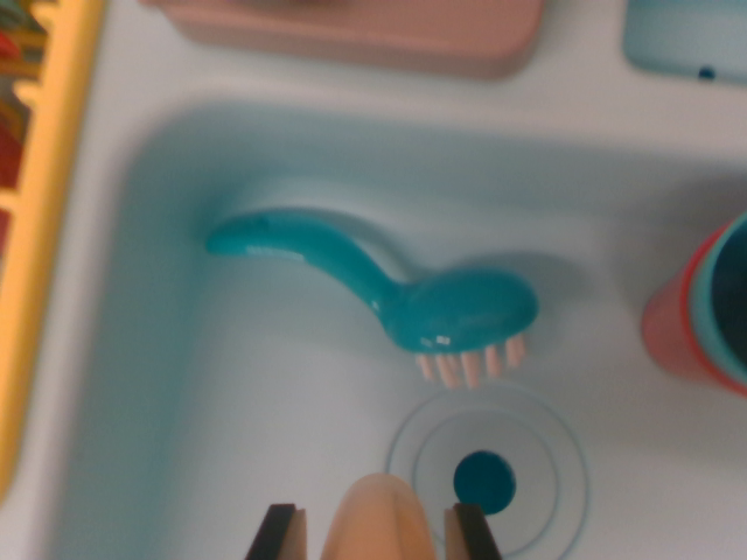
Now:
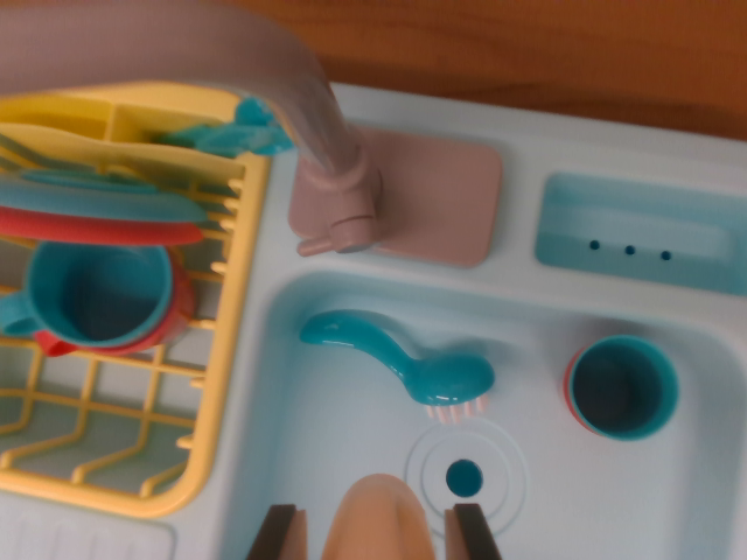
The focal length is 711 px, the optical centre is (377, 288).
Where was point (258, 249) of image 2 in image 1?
[103, 57]
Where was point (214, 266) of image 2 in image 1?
[17, 88]
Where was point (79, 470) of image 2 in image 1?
out of view
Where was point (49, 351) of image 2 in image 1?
out of view
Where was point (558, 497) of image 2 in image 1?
[647, 515]
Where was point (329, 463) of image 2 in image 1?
[260, 458]
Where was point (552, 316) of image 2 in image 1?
[649, 190]
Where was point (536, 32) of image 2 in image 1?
out of view
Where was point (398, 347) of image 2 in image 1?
[373, 261]
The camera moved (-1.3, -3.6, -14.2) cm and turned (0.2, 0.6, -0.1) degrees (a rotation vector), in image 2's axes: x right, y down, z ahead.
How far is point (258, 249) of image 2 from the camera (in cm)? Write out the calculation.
Same point in image 1: (103, 57)
Lens distortion: small
Corrected for the turn = (103, 57) rotated by (-0.2, -0.6, 0.1) degrees = (95, 58)
Parallax in y = 58 − 249 = -191 px
Pixels from centre = 58 − 288 = -230 px
Depth = (focal length × move down − pixels from centre × move ahead) ÷ parallax = (711 × (-3.6) − (-230) × (-14.2)) ÷ (-191) = (-2559.6 − 3266) ÷ (-191) = -5825.6 ÷ (-191) = 30.5 cm
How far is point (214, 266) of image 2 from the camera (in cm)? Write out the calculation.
Same point in image 1: (17, 88)
Lens distortion: small
Corrected for the turn = (17, 88) rotated by (-0.2, -0.6, 0.1) degrees = (8, 89)
Parallax in x = 8 − 214 = -206 px
Pixels from centre = 8 − 377 = -369 px
Depth = (focal length × move right − pixels from centre × move ahead) ÷ parallax = (711 × (-1.3) − (-369) × (-14.2)) ÷ (-206) = (-924.3 − 5239.8) ÷ (-206) = -6164.1 ÷ (-206) = 29.9 cm
